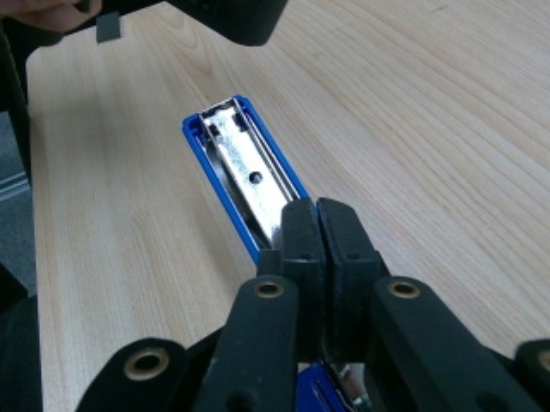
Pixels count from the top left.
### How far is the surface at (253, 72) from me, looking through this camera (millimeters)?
255

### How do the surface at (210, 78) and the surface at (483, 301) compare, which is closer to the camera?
surface at (483, 301)

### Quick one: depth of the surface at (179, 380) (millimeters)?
52

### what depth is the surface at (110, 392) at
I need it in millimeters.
50

